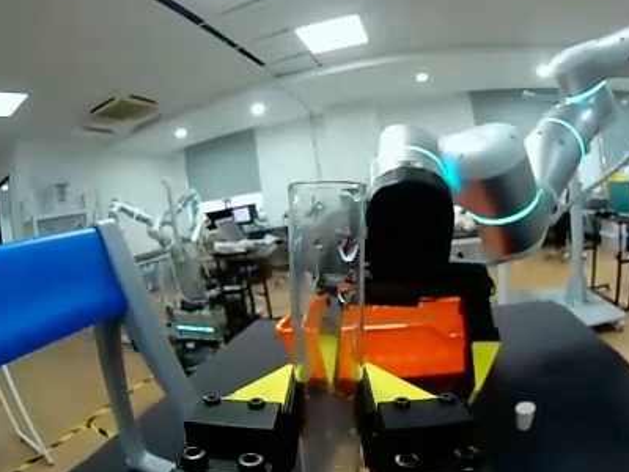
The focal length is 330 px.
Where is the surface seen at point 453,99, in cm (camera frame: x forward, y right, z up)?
(473.7, 221.9, 220.7)

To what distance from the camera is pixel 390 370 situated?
0.431 meters

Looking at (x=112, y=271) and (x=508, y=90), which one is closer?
(x=112, y=271)

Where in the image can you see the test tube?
[329,323]

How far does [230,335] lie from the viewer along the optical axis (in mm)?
2492

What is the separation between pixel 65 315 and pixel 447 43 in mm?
4011

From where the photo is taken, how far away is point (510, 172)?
32.9cm

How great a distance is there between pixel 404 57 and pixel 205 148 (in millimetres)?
4043

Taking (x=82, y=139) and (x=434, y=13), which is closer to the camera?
(x=434, y=13)

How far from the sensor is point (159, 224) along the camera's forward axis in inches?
103.39

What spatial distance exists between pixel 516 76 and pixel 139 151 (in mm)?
6252

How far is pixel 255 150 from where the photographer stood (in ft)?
18.665

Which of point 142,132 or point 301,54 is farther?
point 142,132

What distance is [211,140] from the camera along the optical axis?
5883 mm

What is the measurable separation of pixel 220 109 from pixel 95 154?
2.169 metres

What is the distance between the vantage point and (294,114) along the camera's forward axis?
5201 mm

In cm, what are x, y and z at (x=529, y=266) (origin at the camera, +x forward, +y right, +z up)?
(342.7, 258.3, -36.1)

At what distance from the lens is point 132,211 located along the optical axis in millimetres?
2490
